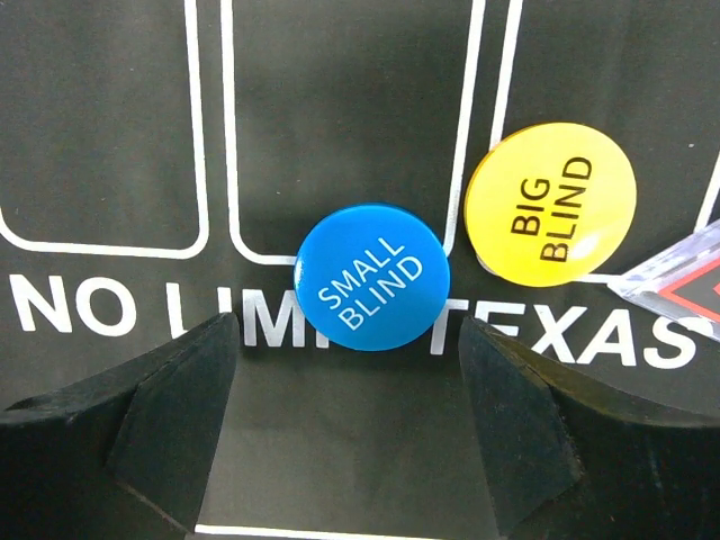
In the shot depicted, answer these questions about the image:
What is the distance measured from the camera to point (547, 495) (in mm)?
82

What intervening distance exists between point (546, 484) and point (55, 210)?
0.158 meters

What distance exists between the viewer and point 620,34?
120 millimetres

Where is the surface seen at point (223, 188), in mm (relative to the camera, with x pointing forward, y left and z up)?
(138, 42, 25)

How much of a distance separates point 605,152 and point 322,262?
0.294 ft

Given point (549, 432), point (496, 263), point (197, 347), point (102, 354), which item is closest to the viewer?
point (549, 432)

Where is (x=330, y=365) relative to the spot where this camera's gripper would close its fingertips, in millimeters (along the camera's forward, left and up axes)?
(10, 7, -16)

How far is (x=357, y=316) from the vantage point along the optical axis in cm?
14.6

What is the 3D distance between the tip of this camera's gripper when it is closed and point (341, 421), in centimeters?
4.4

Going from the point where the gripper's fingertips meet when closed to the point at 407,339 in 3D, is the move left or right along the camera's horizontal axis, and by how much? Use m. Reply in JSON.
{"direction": "right", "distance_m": 0.020}

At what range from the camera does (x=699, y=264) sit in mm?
135

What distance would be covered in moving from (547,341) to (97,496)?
5.39 inches

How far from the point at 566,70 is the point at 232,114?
3.80 inches

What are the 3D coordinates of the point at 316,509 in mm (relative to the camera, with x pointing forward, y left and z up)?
(185, 17, -101)

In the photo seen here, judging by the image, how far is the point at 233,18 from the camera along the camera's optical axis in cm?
12.1

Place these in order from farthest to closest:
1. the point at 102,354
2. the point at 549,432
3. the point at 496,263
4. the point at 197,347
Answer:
1. the point at 102,354
2. the point at 496,263
3. the point at 197,347
4. the point at 549,432

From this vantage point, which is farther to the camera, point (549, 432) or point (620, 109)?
point (620, 109)

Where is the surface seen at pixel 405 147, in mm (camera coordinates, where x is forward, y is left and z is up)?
(132, -14, 36)

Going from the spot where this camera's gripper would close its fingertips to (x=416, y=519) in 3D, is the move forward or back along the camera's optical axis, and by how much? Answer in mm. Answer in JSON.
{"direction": "forward", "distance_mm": 36}

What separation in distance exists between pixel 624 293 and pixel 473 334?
2.16 inches

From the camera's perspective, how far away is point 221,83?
0.417 feet

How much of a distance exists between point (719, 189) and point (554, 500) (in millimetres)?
114

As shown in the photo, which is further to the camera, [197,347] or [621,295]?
[621,295]

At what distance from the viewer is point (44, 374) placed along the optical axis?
165 millimetres

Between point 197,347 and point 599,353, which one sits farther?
point 599,353

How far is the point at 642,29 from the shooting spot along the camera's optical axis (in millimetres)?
119

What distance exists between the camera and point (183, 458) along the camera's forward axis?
0.102m
